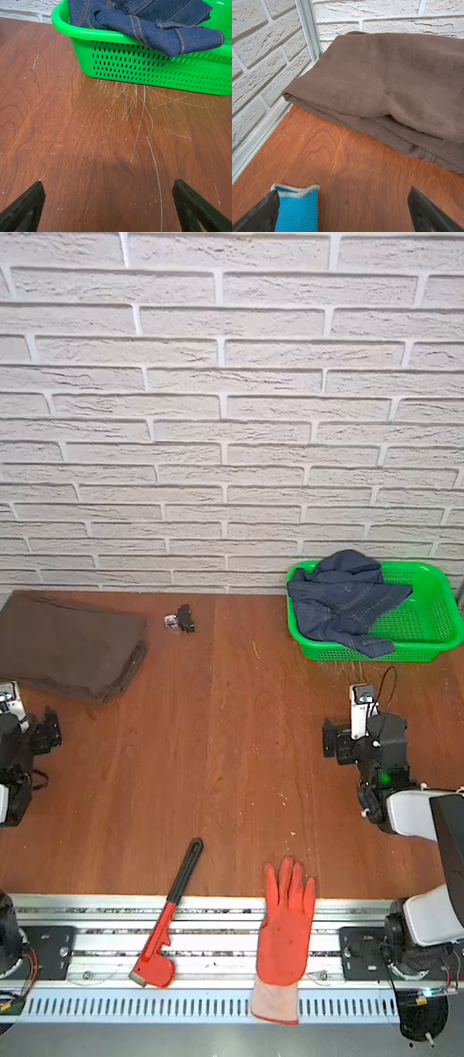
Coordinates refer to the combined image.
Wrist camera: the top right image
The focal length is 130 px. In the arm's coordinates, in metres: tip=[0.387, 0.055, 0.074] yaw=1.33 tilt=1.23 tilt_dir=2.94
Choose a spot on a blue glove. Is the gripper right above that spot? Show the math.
Blue glove: pixel (298, 208)
Where the gripper would land: (352, 211)
Gap right in the picture ~ -0.056 m
Gap up in the picture ~ 0.002 m
Picture right, in the arm's axes = (cos(yaw), sin(yaw)) = (cos(1.33), sin(1.33)) = (0.238, 0.971)
Picture up, in the arm's axes = (-sin(yaw), cos(yaw)) = (-0.971, 0.238)
Move = gap right * picture right + gap up * picture up = -0.056 * (0.238, 0.971) + 0.002 * (-0.971, 0.238) = (-0.015, -0.054) m
New position = tip + move = (0.387, 0.055) + (-0.015, -0.054) = (0.372, 0.001) m
Distance to move = sqrt((-0.015)**2 + (-0.054)**2) = 0.056 m
Lined up (within 0.02 m)? 0.056 >= 0.02, so no
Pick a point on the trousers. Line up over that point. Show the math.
Trousers: pixel (413, 84)
Where the gripper would land: (352, 211)
Gap right in the picture ~ 0.107 m
Gap up in the picture ~ 0.150 m
Picture right, in the arm's axes = (cos(yaw), sin(yaw)) = (cos(1.33), sin(1.33)) = (0.238, 0.971)
Picture up, in the arm's axes = (-sin(yaw), cos(yaw)) = (-0.971, 0.238)
Move = gap right * picture right + gap up * picture up = 0.107 * (0.238, 0.971) + 0.150 * (-0.971, 0.238) = (-0.120, 0.140) m
New position = tip + move = (0.387, 0.055) + (-0.120, 0.140) = (0.267, 0.195) m
Distance to move = sqrt((-0.120)**2 + 0.140**2) = 0.184 m
Lined up before the move (within 0.02 m)? 0.184 >= 0.02, so no
